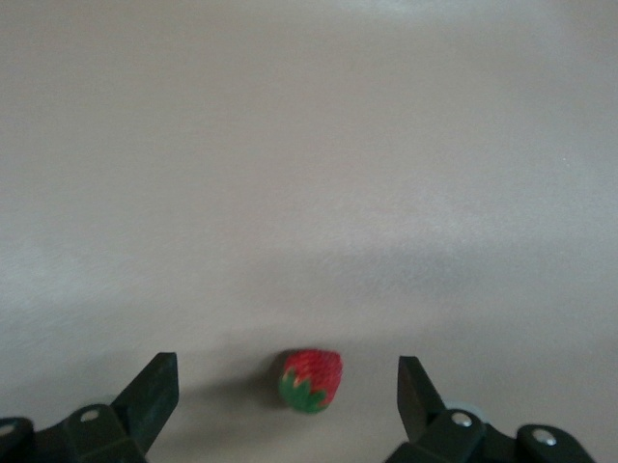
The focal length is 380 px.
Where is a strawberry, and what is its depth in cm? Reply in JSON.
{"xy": [311, 381], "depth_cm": 18.3}
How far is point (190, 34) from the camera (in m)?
0.220
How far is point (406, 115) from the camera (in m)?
0.245
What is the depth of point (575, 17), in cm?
28.9
